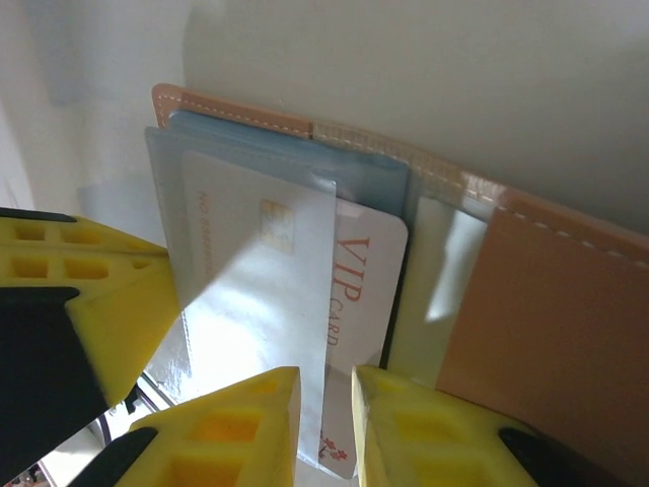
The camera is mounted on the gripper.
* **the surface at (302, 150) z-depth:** 8.2 cm
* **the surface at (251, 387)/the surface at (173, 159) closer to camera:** the surface at (251, 387)
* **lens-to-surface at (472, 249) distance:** 6.5 cm
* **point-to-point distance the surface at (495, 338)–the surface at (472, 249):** 1.5 cm
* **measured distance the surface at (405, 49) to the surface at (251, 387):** 6.8 cm
